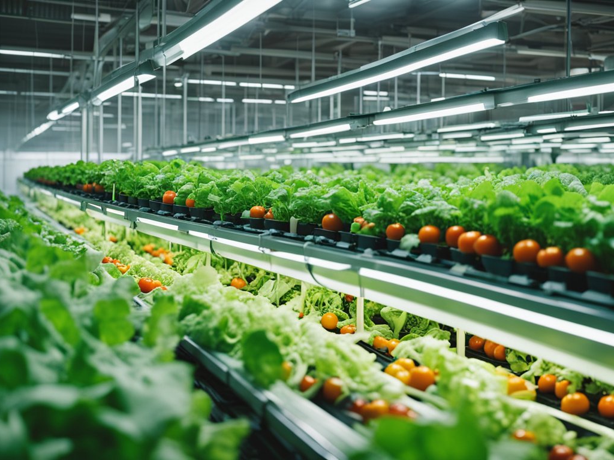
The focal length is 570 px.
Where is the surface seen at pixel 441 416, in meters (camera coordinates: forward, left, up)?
(2.06, -0.48, -0.67)

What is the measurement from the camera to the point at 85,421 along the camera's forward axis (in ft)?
4.64

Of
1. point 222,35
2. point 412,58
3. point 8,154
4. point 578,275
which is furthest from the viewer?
point 8,154

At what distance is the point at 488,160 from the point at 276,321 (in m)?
24.7

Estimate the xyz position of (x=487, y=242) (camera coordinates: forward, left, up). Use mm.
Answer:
(2405, -747, -54)

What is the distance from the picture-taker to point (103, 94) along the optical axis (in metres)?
7.07

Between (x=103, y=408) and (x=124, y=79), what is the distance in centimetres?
490

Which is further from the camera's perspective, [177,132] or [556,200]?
[177,132]

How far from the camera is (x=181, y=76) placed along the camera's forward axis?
18.1 meters

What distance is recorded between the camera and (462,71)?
1880 cm

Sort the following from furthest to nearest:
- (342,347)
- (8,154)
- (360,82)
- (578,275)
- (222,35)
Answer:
1. (8,154)
2. (360,82)
3. (222,35)
4. (342,347)
5. (578,275)

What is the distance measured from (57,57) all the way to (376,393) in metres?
17.2

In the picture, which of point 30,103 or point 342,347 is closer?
point 342,347

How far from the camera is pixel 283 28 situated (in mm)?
11781

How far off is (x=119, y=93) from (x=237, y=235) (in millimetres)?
4601

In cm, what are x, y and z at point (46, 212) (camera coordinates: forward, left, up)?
(1159, 544, 37)

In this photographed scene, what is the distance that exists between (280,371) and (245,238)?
152cm

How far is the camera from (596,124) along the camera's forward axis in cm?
771

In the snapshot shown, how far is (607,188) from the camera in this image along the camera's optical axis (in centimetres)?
284

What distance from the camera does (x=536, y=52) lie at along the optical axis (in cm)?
1341

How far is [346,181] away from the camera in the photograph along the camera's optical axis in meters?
4.11

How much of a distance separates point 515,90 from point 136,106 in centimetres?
866

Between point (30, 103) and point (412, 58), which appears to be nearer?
point (412, 58)
